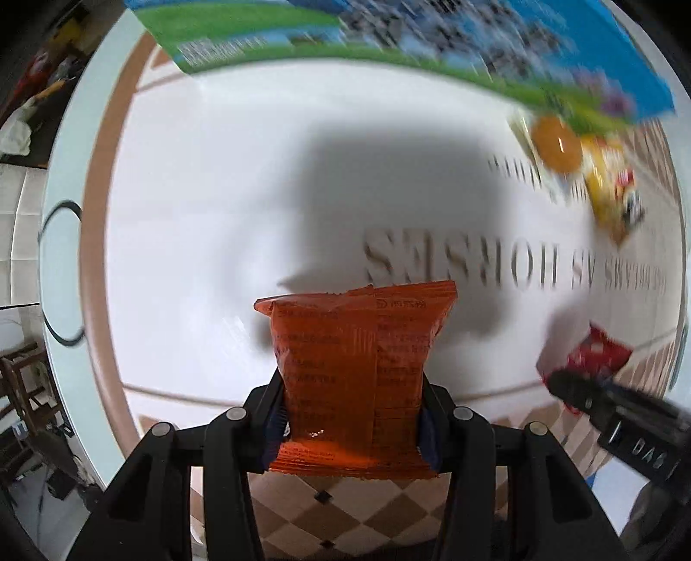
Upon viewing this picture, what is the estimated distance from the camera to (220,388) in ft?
0.431

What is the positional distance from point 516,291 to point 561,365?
0.083 meters

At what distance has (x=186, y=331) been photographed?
0.415 ft

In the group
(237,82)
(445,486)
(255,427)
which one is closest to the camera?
(255,427)

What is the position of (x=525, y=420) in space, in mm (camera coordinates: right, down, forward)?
(135, 97, 150)

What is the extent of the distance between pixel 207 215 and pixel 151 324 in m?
0.073

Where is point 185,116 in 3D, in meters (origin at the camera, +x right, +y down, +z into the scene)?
(-0.098, -0.107, 0.111)

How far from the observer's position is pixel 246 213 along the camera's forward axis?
0.122 metres

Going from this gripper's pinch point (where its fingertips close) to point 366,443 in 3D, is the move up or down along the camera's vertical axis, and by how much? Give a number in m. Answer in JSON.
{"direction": "down", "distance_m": 0.019}

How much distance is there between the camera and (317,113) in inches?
4.62

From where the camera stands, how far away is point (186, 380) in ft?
0.425

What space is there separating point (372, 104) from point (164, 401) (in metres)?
0.217

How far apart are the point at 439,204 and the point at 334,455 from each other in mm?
126

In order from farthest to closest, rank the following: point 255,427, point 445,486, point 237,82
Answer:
1. point 445,486
2. point 237,82
3. point 255,427

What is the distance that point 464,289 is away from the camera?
0.134 m

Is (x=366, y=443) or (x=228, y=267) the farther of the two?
(x=228, y=267)

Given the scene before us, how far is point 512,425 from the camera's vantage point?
0.490 feet

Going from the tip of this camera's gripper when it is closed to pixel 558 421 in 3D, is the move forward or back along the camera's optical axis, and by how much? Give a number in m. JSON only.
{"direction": "forward", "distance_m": 0.025}

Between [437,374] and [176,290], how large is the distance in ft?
0.499

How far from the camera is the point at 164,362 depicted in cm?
12.7

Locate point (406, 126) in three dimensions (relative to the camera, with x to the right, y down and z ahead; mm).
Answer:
(32, -90, 121)

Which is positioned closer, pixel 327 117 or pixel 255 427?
pixel 255 427

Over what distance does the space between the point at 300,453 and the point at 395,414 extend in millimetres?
39

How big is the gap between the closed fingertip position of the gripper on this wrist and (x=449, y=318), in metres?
0.059

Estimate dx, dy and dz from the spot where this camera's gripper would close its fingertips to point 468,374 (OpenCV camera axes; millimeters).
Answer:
(72, 14, 10)

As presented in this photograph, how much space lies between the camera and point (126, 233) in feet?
0.384

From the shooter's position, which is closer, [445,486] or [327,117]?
[327,117]
